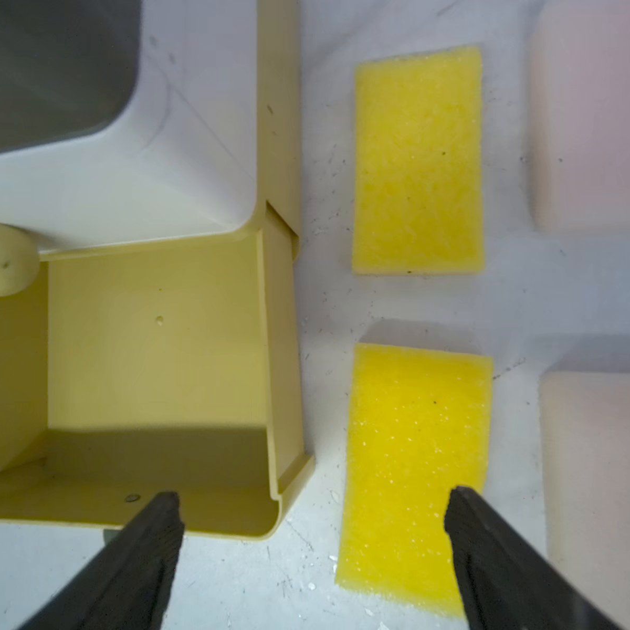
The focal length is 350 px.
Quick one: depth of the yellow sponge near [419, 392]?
Approx. 18.2 cm
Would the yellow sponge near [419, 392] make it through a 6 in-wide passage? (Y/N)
Y
